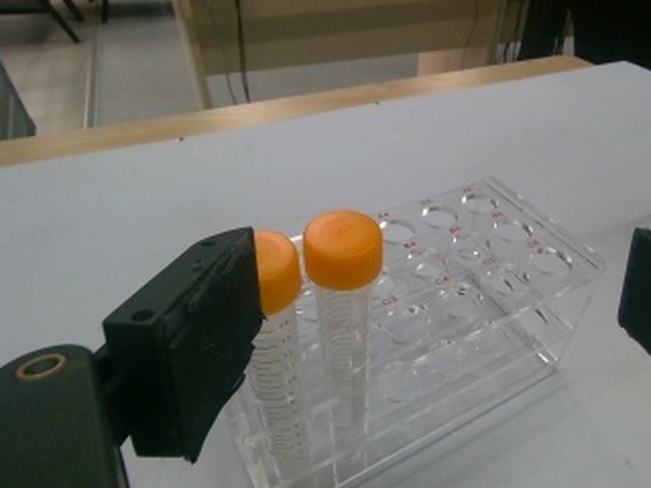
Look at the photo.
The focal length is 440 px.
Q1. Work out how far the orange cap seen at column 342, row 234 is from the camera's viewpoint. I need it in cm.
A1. 11.4 centimeters

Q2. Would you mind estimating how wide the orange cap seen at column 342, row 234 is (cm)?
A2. 2.0 centimeters

